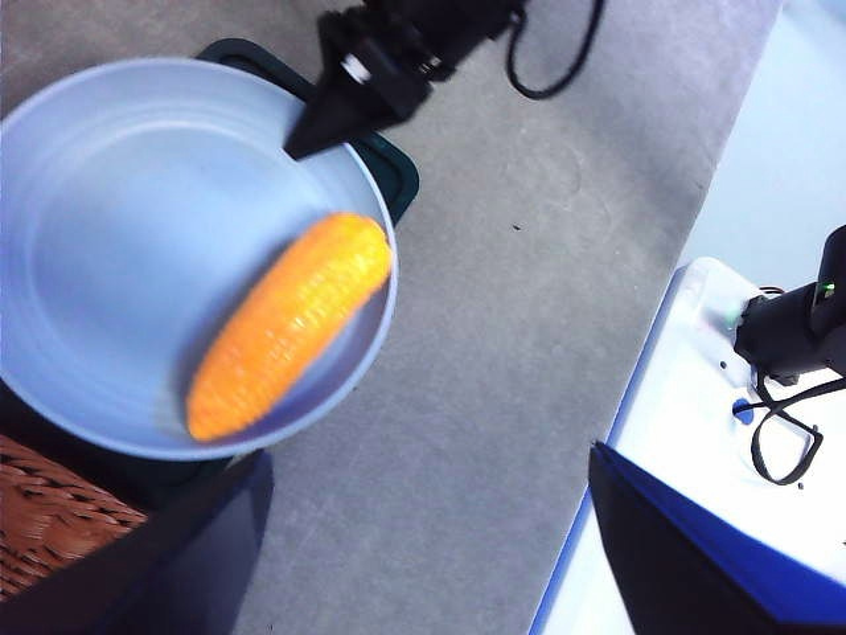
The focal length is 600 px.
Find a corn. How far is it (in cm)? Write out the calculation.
Position in the image: (290, 326)
Opposite edges: (188, 428), (375, 222)
Apparent span = √((375 − 188)² + (428 − 222)²) = 278 px
Actual span ≈ 14.2 cm
Distance = focal length × actual span / apparent span = 600 × 14.2 / 278 = 30.6 cm
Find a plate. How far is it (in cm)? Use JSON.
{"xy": [120, 237], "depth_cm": 30.4}
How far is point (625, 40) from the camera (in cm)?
54.3
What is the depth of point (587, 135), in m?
0.497
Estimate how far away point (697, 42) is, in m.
0.574
